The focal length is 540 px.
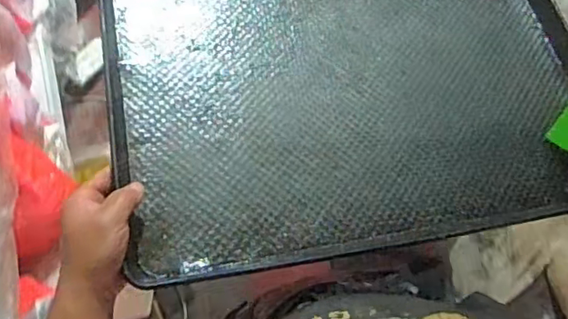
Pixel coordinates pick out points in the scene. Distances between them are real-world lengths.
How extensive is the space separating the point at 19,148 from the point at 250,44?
0.63 m

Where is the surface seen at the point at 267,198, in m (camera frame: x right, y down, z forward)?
(-0.018, 0.040, 0.581)

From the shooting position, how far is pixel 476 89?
0.69m

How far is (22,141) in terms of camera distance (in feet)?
3.51

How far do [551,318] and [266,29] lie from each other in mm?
1258

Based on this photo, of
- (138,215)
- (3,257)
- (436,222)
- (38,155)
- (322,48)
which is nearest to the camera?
(138,215)

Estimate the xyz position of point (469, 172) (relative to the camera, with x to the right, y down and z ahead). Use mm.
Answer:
(216, 15, 636)

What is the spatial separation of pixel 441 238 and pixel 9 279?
2.234ft

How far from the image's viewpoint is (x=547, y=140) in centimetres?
66.1

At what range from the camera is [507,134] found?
660 mm

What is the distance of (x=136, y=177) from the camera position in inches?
22.16

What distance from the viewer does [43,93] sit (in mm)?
1314

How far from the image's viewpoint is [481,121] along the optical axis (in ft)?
2.19

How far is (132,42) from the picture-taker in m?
0.62

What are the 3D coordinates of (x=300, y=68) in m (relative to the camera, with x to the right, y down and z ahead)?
(0.021, -0.112, 0.659)

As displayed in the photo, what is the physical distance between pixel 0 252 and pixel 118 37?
47.4cm

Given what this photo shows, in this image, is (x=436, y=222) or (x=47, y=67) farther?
(x=47, y=67)

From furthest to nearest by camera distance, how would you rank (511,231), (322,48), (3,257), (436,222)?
(511,231), (3,257), (322,48), (436,222)

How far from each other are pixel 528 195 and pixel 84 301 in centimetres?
48.8

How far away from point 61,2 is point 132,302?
79.6cm

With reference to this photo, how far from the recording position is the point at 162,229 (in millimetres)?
548

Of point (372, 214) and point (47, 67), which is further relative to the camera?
point (47, 67)

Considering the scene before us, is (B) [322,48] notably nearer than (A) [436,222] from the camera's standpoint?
No
